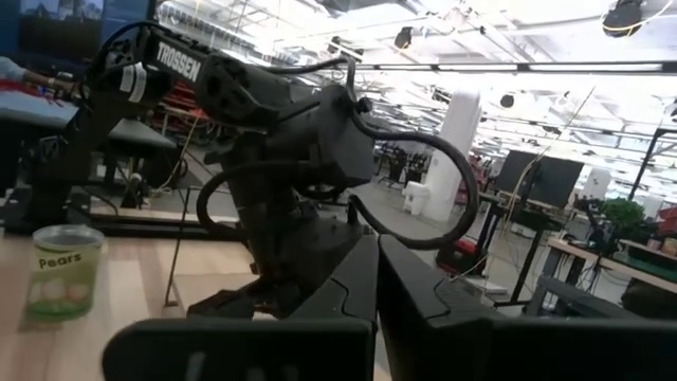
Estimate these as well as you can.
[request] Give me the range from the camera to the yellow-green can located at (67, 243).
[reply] 40.3 cm.
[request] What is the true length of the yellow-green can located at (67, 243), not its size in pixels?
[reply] 11.5 cm.
